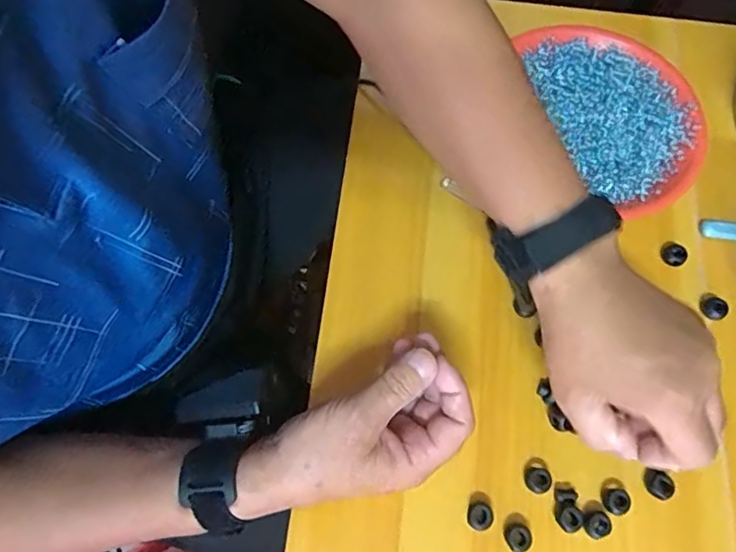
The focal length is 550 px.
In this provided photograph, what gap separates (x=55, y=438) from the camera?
1.208 feet

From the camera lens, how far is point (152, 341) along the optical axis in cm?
37.3

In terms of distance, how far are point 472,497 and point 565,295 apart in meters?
0.164

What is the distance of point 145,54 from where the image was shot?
0.269 meters

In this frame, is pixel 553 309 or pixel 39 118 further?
pixel 553 309

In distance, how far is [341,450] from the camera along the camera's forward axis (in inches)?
12.30

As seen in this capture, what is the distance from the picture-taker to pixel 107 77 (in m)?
0.260

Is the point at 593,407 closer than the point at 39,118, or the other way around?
the point at 39,118

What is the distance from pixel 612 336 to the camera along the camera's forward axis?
0.295m

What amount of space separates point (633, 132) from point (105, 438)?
1.536 ft

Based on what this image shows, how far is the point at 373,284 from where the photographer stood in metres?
0.432

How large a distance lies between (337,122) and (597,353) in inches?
13.65

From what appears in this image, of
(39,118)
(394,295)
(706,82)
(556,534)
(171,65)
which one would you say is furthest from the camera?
(706,82)

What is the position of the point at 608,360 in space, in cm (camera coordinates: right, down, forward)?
(13.0, 4.6, 29.7)

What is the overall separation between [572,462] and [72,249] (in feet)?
1.138

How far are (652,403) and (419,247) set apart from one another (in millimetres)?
210

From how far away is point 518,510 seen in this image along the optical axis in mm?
375

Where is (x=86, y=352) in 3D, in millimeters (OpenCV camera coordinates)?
(-166, 45, 325)

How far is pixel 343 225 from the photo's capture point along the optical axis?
45.1cm

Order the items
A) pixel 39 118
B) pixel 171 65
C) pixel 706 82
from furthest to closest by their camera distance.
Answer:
pixel 706 82, pixel 171 65, pixel 39 118

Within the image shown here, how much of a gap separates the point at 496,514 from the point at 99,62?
0.357 meters

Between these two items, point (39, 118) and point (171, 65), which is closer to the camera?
point (39, 118)

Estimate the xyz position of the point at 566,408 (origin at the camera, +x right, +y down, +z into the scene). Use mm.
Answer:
(117, 78, 323)
